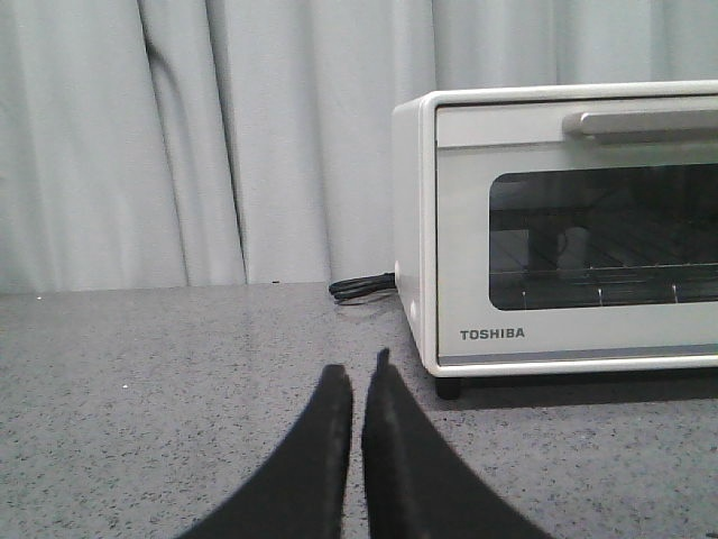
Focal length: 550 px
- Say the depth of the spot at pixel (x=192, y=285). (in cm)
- about 69 cm
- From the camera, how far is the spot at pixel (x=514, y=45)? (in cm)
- about 63 cm
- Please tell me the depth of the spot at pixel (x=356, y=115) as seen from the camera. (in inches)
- about 27 in
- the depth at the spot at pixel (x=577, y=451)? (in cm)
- about 32 cm
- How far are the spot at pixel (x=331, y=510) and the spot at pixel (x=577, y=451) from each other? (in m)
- about 0.30 m
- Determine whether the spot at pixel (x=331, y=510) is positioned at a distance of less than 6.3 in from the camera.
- yep
